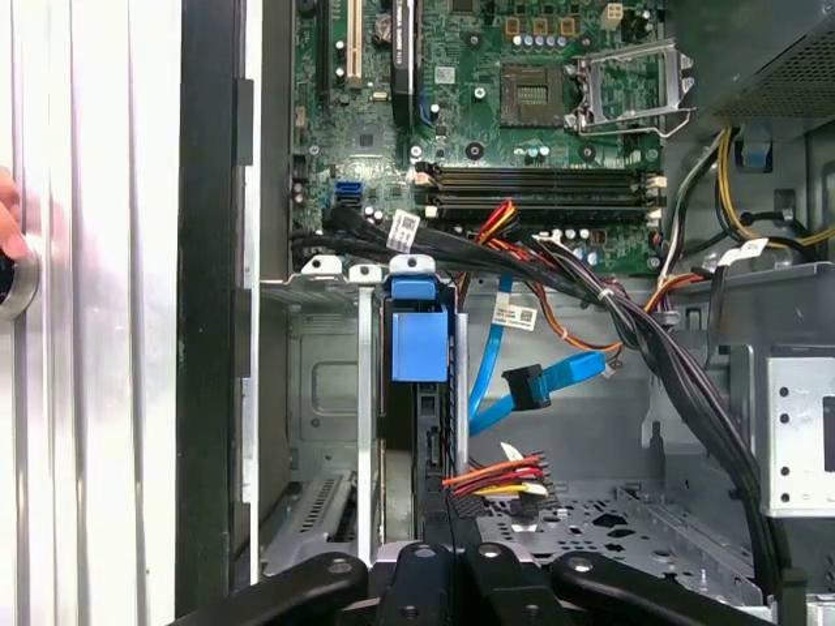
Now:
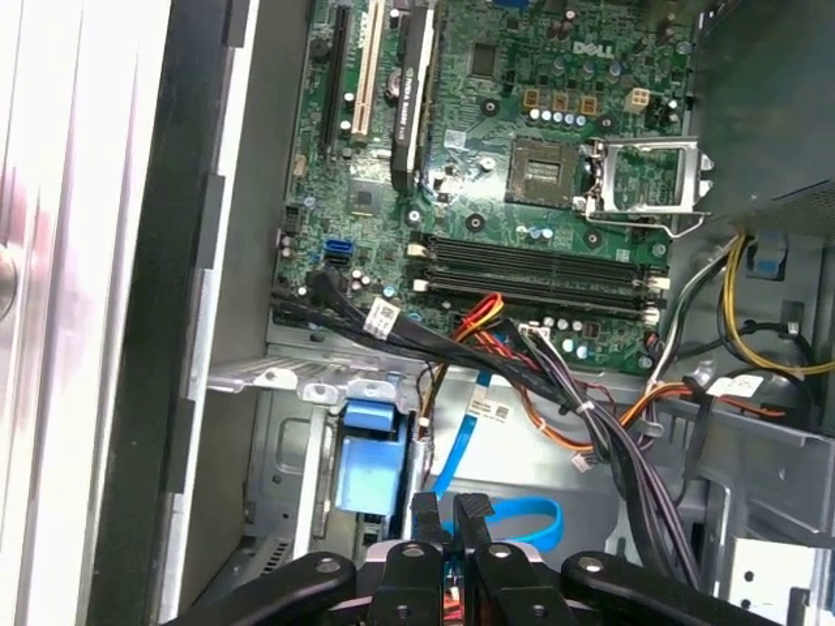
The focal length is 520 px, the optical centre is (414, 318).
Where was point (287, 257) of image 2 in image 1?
[300, 204]
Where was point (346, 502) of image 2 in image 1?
[402, 371]
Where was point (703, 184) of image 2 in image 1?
[685, 82]
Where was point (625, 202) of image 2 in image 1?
[613, 114]
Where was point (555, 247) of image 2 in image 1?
[552, 164]
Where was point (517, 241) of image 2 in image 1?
[516, 163]
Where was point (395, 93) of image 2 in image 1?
[383, 36]
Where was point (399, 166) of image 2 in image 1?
[402, 90]
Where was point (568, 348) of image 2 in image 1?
[578, 257]
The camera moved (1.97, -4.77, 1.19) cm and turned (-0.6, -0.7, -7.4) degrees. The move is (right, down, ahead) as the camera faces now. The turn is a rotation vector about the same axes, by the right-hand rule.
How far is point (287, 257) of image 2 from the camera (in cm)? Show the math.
In image 1: (300, 204)
Lens distortion: small
With the camera's turn undone = (300, 204) rotated by (0.6, 0.7, 7.4) degrees = (322, 185)
Parallax in y = 185 − 257 = -72 px
Pixels from centre = 185 − 318 = -133 px
Depth = (focal length × move down − pixels from centre × move ahead) ÷ parallax = (520 × (-4.77) − (-133) × 1.19) ÷ (-72) = (-2480.4 − (-158.27)) ÷ (-72) = -2322.13 ÷ (-72) = 32.3 cm
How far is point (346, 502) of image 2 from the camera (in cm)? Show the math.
In image 1: (402, 371)
Lens distortion: small
With the camera's turn undone = (402, 371) rotated by (0.6, 0.7, 7.4) degrees = (402, 364)
Parallax in y = 364 − 502 = -138 px
Pixels from centre = 364 − 318 = 46 px
Depth = (focal length × move down − pixels from centre × move ahead) ÷ parallax = (520 × (-4.77) − 46 × 1.19) ÷ (-138) = (-2480.4 − 54.74) ÷ (-138) = -2535.14 ÷ (-138) = 18.4 cm
